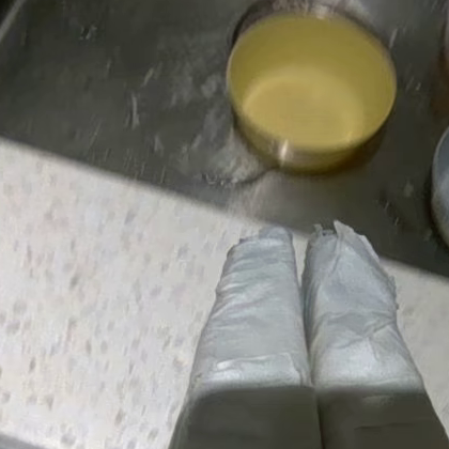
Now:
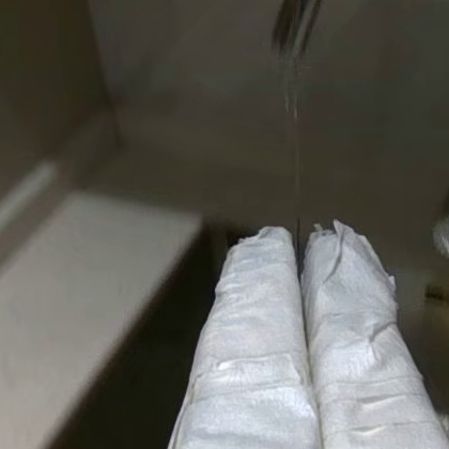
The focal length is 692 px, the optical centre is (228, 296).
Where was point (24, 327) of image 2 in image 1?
out of view
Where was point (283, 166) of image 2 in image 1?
out of view
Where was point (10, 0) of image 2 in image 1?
out of view
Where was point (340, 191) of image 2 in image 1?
out of view
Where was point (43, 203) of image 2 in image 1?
out of view
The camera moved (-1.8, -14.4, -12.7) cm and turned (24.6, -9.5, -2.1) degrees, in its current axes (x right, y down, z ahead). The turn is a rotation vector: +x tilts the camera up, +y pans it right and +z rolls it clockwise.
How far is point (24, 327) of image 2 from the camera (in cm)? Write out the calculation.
Match in image 1: out of view, so can't triangulate
Depth ≈ 68.4 cm
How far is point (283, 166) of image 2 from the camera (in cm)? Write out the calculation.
Match in image 1: out of view, so can't triangulate
Depth ≈ 79.0 cm
